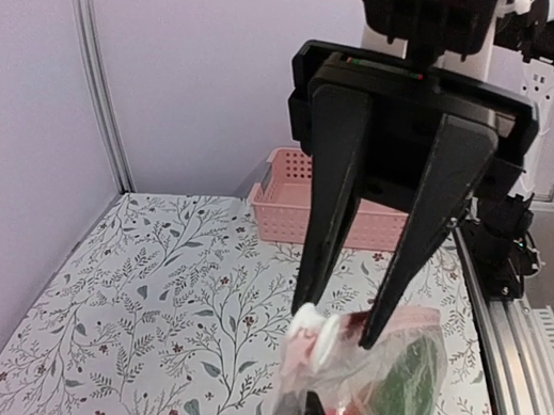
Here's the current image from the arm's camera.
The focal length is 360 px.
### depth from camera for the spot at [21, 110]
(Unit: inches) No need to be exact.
Roughly 20 inches

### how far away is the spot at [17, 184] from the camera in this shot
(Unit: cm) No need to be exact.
Roughly 51 centimeters

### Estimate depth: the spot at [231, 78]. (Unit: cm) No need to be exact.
Roughly 67 centimeters

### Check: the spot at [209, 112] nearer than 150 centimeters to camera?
Yep

